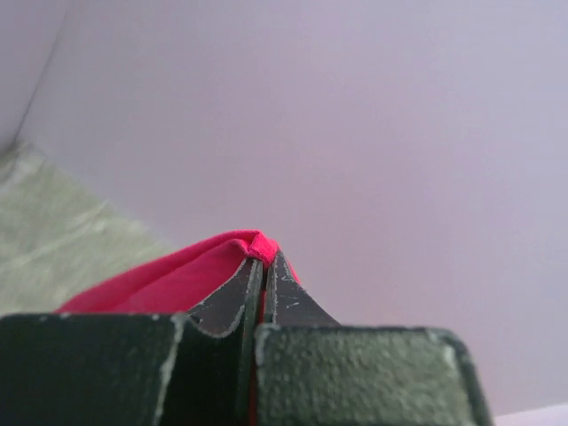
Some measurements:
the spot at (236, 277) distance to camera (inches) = 4.2
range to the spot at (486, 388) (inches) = 31.3
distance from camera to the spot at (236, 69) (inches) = 18.1
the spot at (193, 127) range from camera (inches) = 20.4
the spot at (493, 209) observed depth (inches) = 20.5
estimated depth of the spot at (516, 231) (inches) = 21.1
